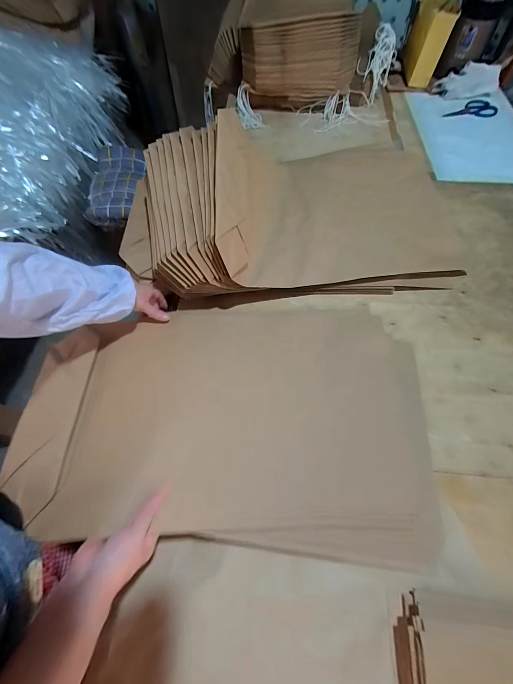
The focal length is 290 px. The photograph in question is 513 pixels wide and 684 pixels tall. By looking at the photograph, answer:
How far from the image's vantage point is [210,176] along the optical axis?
1.930 ft

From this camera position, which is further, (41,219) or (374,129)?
(41,219)

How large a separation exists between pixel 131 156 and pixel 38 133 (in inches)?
13.44

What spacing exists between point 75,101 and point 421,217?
5.312 feet

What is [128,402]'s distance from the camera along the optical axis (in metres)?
0.500

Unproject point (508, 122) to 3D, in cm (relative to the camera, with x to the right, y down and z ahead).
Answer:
(82.2, -71.8, 93.9)

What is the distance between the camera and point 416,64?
982 mm

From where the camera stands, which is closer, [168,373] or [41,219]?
[168,373]

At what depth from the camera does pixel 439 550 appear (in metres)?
0.435

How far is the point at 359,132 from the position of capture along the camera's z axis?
924mm

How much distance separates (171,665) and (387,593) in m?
0.312

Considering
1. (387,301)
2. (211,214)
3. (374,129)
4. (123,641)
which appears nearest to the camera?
(123,641)

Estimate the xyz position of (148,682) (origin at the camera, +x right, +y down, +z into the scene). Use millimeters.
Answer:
(-140, 441, 371)

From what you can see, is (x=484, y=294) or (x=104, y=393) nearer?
(x=104, y=393)

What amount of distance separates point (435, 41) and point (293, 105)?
499 millimetres

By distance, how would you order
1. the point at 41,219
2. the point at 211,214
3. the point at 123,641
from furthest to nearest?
the point at 41,219 > the point at 211,214 > the point at 123,641

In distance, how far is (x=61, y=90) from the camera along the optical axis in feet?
4.217

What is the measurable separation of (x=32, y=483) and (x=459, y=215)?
1064mm

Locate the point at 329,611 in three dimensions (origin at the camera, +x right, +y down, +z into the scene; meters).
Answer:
(0.105, 0.389, 0.415)

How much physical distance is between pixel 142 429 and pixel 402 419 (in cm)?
45.2

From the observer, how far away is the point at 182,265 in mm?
546

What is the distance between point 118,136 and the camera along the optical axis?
4.852 feet

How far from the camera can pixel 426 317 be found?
62.9 centimetres
